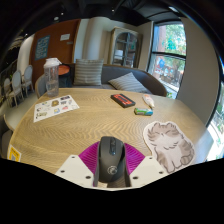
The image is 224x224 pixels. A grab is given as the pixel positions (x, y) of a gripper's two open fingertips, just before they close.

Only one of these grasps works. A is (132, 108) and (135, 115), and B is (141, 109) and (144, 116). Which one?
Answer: B

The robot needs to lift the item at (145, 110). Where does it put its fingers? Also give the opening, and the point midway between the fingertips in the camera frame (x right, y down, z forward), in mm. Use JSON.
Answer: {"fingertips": [[133, 107], [139, 117]], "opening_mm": 75, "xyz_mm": [108, 3, 385]}

